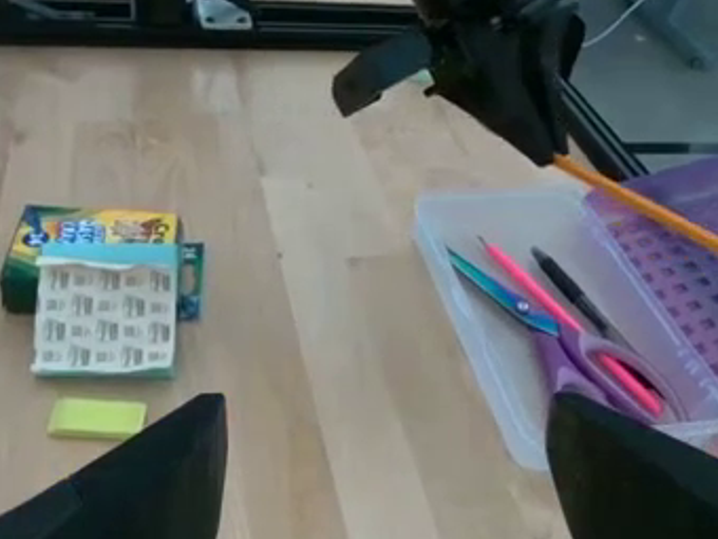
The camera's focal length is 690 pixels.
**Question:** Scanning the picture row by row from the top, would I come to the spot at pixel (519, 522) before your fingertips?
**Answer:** No

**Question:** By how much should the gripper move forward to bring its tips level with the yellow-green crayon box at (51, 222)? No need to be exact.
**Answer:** About 318 millimetres

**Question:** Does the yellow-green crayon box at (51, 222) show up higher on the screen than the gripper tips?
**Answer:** Yes

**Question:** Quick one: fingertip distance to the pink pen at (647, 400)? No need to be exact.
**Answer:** About 358 millimetres

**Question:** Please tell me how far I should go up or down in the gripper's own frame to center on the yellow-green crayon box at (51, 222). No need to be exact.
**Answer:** Down by 48 millimetres

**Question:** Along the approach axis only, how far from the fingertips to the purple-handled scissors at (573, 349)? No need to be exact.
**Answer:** About 292 millimetres

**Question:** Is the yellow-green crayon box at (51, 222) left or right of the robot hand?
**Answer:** Left

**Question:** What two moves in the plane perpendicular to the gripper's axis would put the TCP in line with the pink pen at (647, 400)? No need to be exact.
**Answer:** Right by 186 millimetres, down by 145 millimetres

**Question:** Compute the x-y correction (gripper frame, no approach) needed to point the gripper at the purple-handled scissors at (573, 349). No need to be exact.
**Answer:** Right by 146 millimetres, down by 122 millimetres

